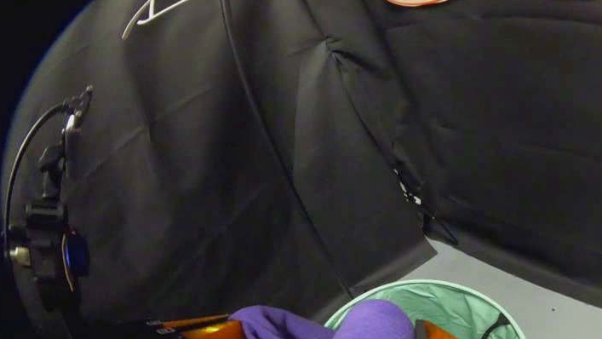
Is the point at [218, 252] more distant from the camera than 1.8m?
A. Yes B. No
B
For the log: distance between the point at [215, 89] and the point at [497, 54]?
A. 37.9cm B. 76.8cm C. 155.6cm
B
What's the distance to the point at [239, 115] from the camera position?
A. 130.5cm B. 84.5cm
B
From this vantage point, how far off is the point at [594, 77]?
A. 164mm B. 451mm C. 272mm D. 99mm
C
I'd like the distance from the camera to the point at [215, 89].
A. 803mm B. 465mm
A
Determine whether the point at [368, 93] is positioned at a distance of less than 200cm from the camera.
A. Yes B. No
A
